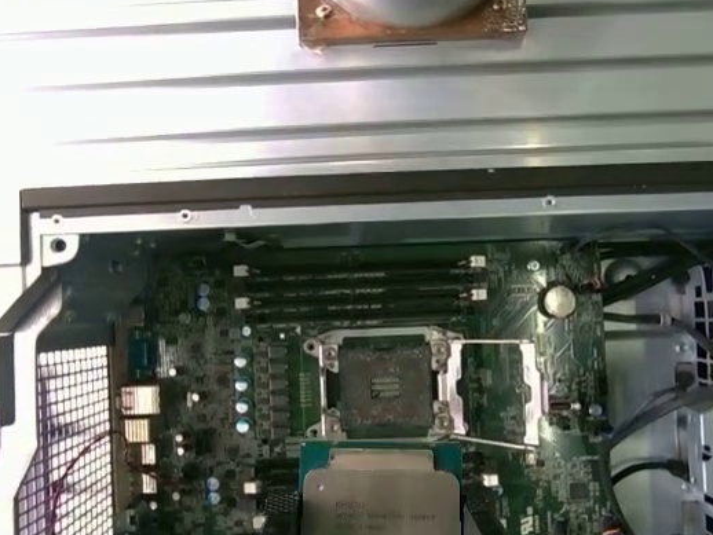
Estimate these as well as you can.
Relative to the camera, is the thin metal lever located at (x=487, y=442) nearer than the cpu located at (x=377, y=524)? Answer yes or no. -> no
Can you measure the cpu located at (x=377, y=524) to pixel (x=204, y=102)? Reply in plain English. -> That's roughly 326 mm.
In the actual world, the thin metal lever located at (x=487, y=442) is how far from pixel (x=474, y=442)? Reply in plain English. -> My estimate is 9 mm.
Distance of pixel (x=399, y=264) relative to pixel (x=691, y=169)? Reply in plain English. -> Approximately 180 mm.
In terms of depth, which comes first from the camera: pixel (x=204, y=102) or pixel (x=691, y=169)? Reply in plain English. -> Pixel (x=691, y=169) is closer to the camera.
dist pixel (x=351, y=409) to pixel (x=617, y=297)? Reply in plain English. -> I'd say 192 mm.
